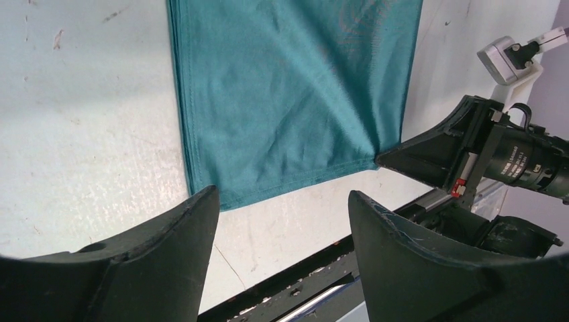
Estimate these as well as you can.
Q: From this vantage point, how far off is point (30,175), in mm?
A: The camera is 168 millimeters from point (30,175).
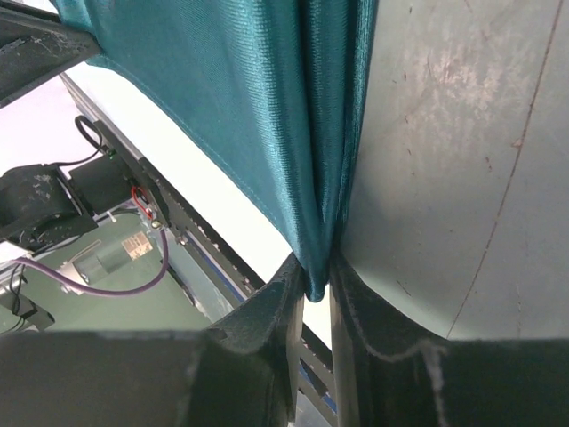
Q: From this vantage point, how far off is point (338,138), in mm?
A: The camera is 103 millimeters from point (338,138).
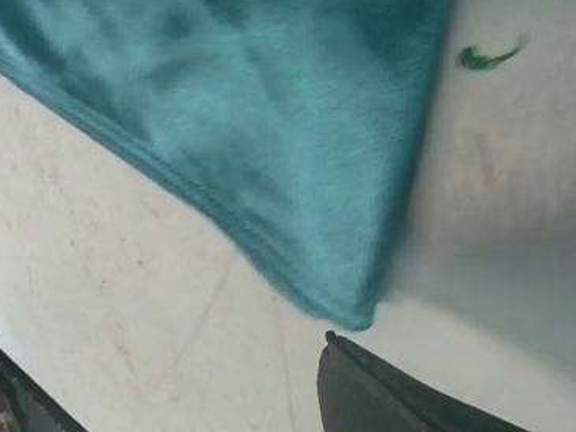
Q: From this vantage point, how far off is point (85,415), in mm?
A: The camera is 400 millimeters from point (85,415).
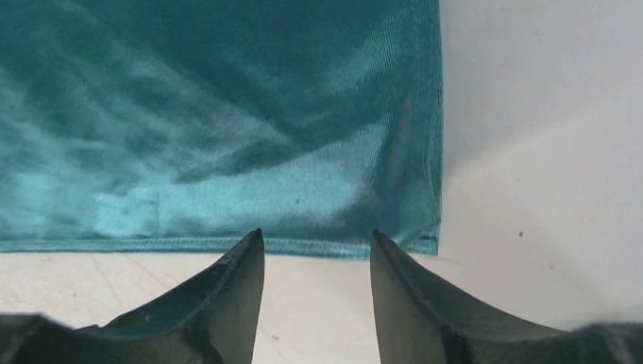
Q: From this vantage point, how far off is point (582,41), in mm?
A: The camera is 113 millimeters from point (582,41).
